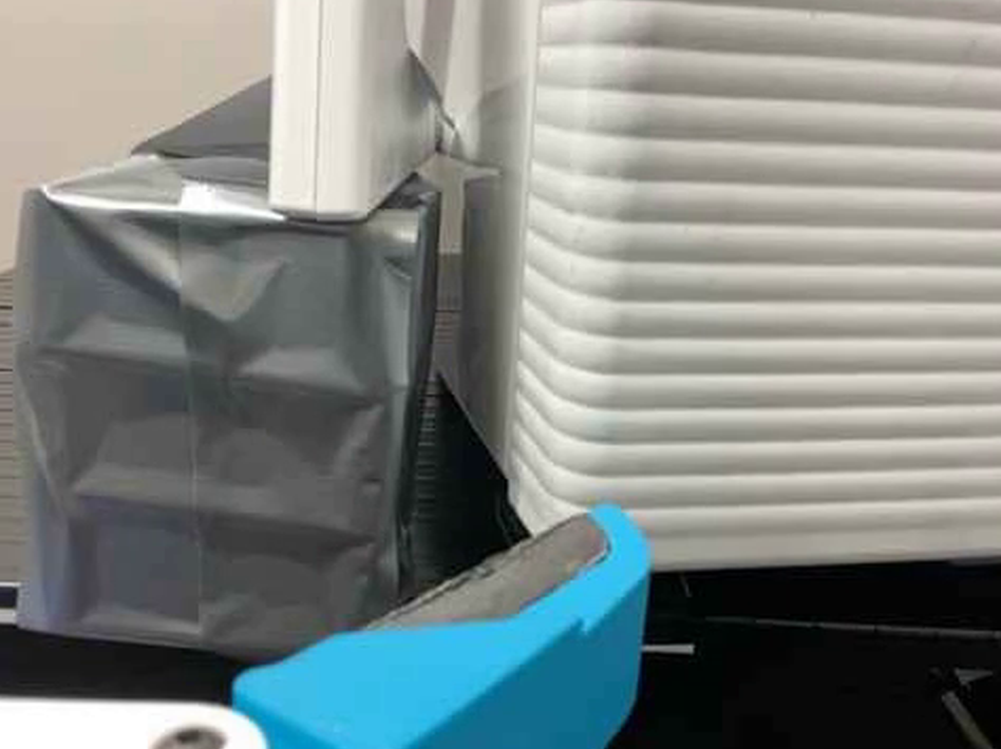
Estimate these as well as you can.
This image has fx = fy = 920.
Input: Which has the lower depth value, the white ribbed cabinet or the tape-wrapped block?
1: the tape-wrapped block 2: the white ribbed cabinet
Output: 2
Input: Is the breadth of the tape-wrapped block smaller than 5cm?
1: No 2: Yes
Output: 1
